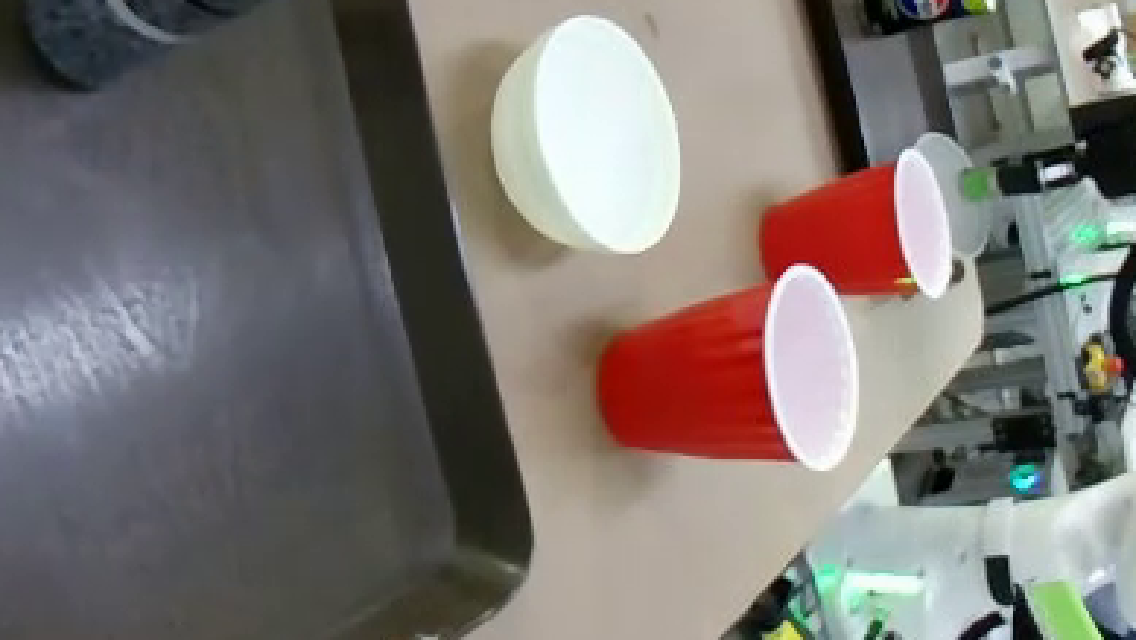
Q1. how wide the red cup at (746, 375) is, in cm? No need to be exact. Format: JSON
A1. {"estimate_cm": 7}

